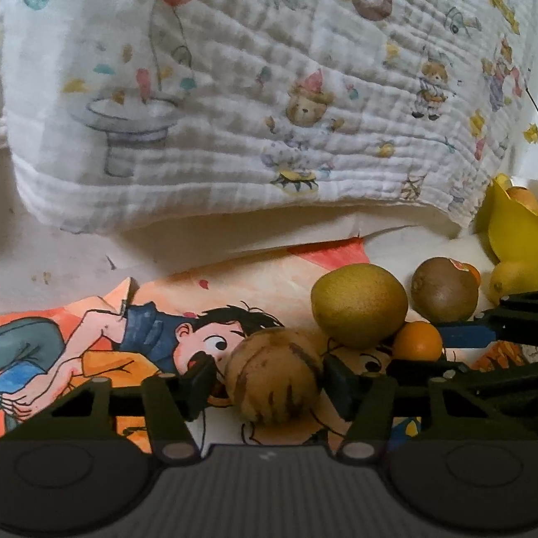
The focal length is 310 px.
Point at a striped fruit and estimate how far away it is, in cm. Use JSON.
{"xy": [273, 371], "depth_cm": 13.2}
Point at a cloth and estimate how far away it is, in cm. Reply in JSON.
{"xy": [142, 111], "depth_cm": 8.6}
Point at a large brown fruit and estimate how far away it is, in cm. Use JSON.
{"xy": [443, 288], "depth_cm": 20.7}
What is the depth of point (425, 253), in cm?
31.5
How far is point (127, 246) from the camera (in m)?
0.158
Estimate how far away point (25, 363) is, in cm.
14.1
